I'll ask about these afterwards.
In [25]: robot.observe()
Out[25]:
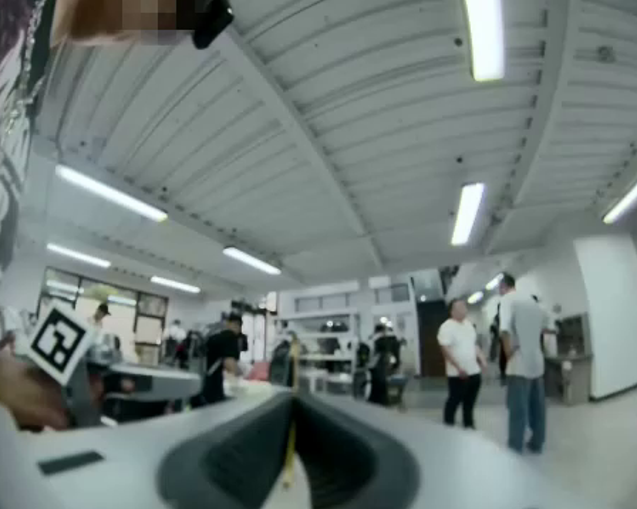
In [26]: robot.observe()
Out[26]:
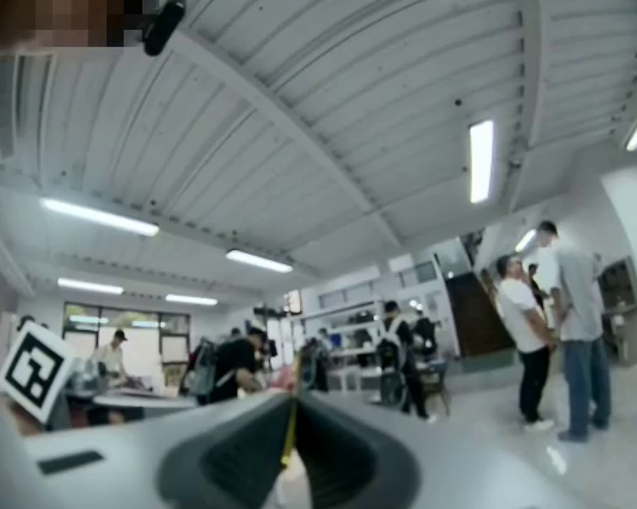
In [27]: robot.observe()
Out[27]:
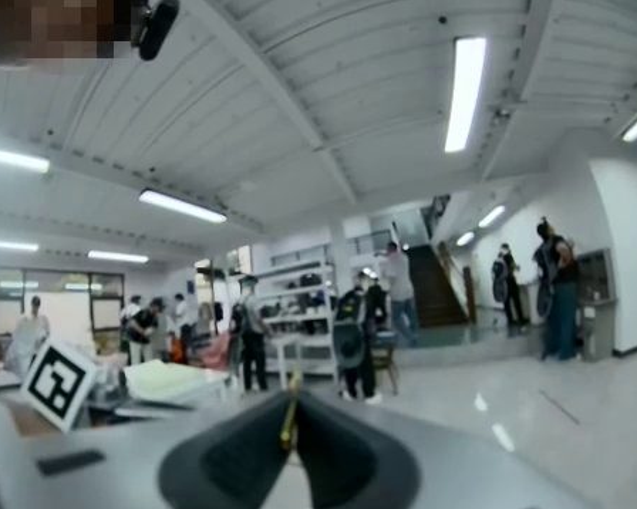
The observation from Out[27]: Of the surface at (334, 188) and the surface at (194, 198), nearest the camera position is the surface at (194, 198).
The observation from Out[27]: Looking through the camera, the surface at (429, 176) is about 3.24 metres away.
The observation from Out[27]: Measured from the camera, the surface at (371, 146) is 2.48 metres away.
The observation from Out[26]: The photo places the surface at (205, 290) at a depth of 4.41 metres.
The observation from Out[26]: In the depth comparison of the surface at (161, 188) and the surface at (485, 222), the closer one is the surface at (161, 188).
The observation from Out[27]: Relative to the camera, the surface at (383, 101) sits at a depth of 1.82 metres.
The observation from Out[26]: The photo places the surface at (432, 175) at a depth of 2.51 metres.
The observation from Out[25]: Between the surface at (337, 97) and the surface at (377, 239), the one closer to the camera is the surface at (337, 97).
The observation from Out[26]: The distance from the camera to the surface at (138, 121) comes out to 1.24 metres.
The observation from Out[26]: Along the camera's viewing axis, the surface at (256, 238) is 3.25 metres out.
